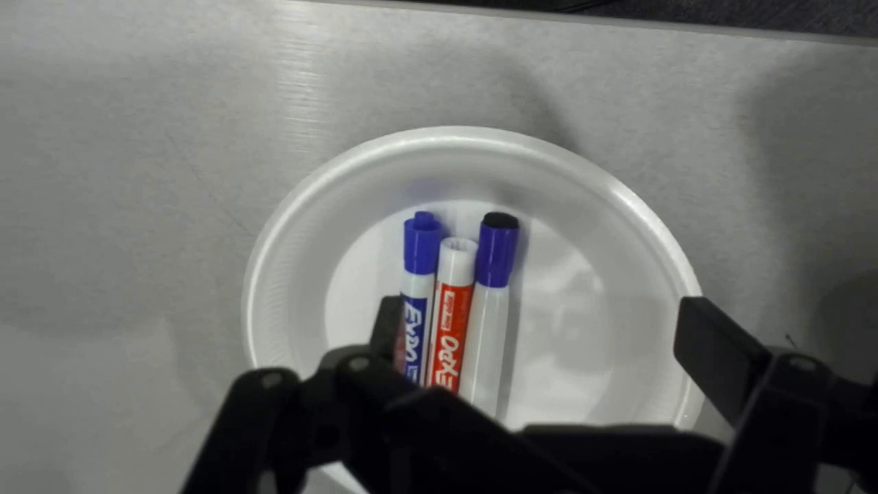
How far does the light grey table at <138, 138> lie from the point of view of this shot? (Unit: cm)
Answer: 25.5 cm.
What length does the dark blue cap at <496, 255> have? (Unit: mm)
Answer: 34 mm.
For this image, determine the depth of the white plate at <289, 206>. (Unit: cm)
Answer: 22.9 cm.
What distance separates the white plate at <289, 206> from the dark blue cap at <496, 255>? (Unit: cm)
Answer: 9.7 cm.
